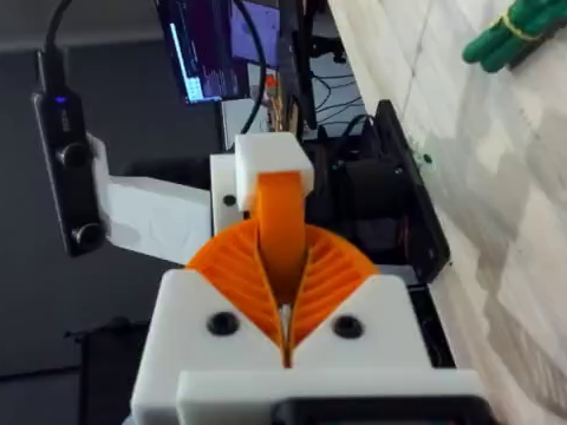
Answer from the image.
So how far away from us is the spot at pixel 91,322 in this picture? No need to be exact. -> 2.2 m
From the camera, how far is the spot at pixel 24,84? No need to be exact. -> 3.1 m
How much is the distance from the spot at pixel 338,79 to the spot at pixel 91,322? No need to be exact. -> 1.9 m
